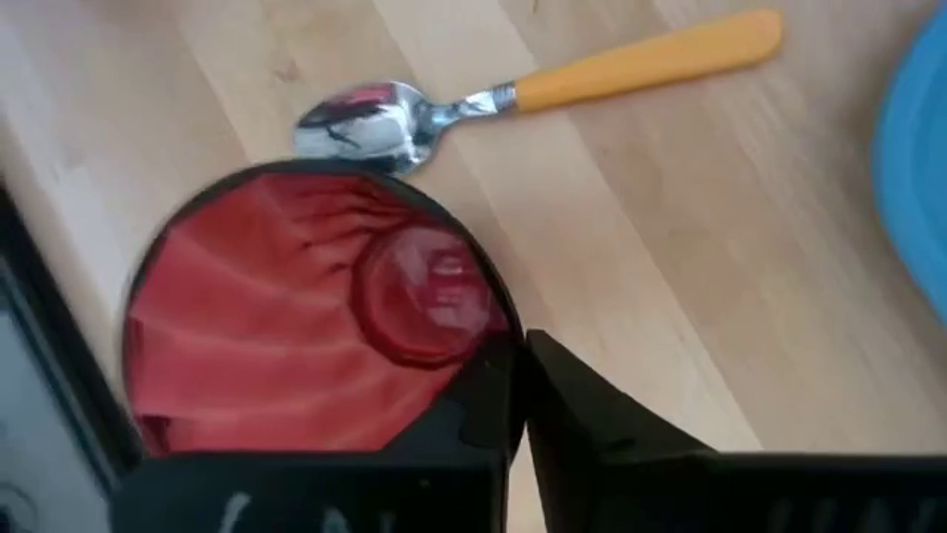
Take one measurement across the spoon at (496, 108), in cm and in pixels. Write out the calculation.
Real span ~ 18.7 cm
Edges: (295, 146), (769, 57)
Apparent span = sqrt((769 - 295)**2 + (146 - 57)**2) = 482 px
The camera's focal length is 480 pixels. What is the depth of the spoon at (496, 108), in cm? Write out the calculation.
Depth = focal length * real span / apparent span = 480 * 18.7 / 482 = 18.6 cm
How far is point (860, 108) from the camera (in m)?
0.167
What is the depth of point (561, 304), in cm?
20.4
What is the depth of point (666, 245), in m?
0.190
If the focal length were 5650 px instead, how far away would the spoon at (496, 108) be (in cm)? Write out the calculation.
Depth = focal length * real span / apparent span = 5650 * 18.7 / 482 = 219.2 cm
